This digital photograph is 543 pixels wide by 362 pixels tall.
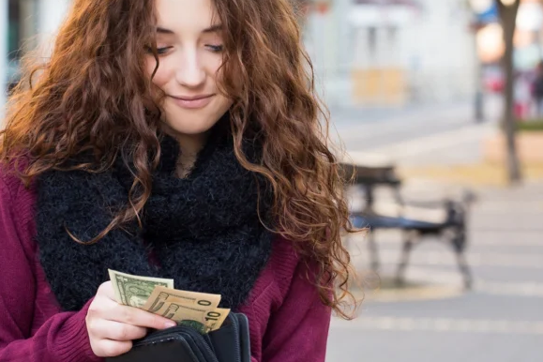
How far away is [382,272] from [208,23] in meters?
9.08

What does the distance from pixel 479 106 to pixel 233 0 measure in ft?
120

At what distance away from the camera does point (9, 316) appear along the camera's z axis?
2.28 metres

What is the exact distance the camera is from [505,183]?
774 inches

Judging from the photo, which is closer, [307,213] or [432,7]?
[307,213]

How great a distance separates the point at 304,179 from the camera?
243 centimetres

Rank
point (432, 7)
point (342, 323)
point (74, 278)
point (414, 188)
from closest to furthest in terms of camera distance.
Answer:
point (74, 278) < point (342, 323) < point (414, 188) < point (432, 7)

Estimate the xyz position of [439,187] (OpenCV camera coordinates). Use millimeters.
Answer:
(2211, 81, 18946)

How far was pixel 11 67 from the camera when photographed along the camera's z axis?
2774 centimetres

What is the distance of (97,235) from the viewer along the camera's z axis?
223cm

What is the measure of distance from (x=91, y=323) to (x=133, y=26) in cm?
50

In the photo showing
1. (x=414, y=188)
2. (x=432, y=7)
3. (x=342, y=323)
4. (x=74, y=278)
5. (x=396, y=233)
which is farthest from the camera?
(x=432, y=7)

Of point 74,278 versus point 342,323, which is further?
point 342,323

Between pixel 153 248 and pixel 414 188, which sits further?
pixel 414 188

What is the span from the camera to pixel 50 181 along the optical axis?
90.5 inches

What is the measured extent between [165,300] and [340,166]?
0.75 meters

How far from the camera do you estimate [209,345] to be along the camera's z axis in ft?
6.77

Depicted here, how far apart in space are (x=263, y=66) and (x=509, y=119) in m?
17.5

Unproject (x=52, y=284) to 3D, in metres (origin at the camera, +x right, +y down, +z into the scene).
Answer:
(-0.34, 0.16, 2.28)

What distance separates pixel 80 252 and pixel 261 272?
1.02ft

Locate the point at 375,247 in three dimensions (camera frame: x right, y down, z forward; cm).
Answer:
(82, 52, 1131)

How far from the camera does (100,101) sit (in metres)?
2.32

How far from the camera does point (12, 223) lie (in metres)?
2.30
